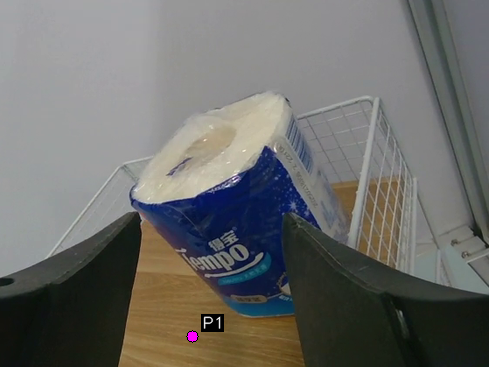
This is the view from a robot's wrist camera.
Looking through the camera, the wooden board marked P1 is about 24.7 cm away.
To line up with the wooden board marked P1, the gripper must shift left.
